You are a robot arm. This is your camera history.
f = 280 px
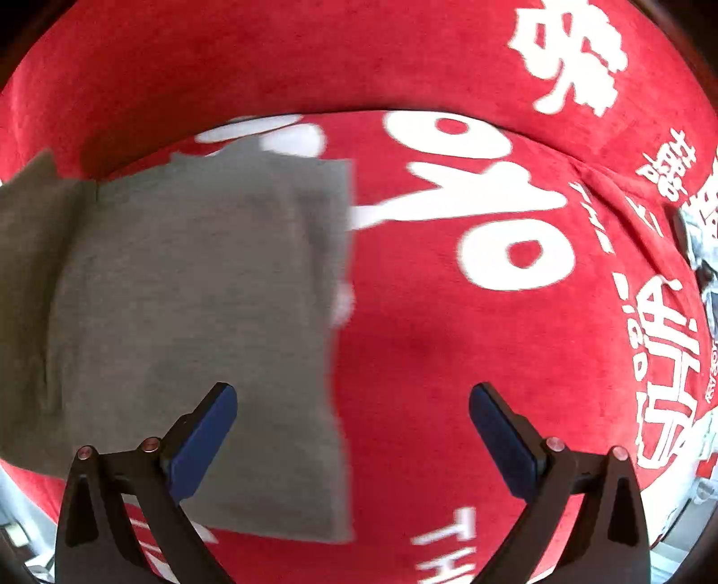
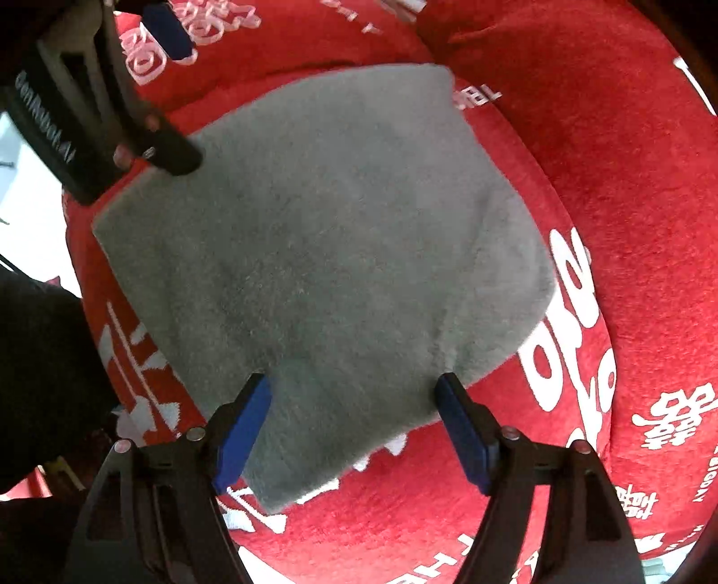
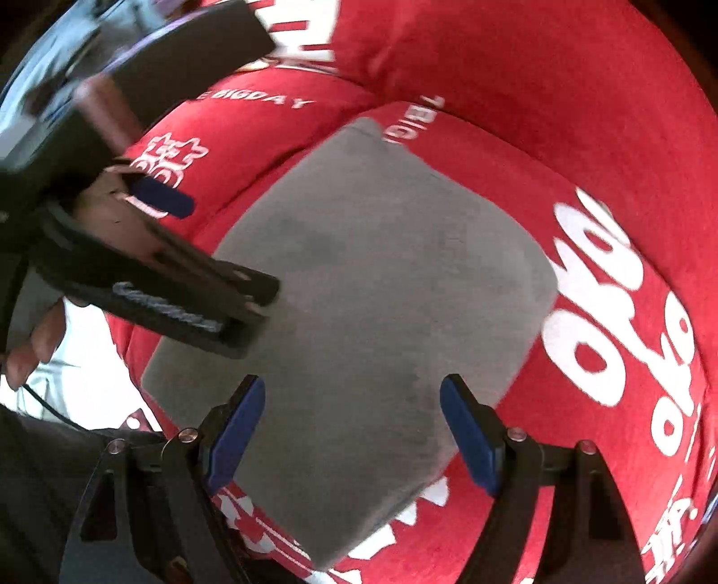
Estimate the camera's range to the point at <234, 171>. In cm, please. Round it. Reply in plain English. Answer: About 28 cm from the camera.
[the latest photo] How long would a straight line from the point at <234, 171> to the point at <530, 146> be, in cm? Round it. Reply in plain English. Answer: Roughly 35 cm.
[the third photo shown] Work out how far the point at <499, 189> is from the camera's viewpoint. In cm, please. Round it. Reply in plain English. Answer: Somewhere near 23 cm.
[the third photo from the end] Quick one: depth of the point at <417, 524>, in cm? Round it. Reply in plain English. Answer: Somewhere near 13 cm.
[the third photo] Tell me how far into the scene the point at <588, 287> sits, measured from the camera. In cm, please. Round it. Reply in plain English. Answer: That's 19 cm.
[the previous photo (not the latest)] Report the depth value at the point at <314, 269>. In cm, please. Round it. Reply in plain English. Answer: 13 cm.
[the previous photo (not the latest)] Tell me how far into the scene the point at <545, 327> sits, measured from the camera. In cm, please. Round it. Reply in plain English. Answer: Approximately 22 cm.
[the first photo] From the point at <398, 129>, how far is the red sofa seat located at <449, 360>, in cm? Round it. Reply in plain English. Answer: It comes to 20 cm.
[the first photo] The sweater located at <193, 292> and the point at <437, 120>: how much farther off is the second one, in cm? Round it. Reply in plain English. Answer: 6 cm more distance.
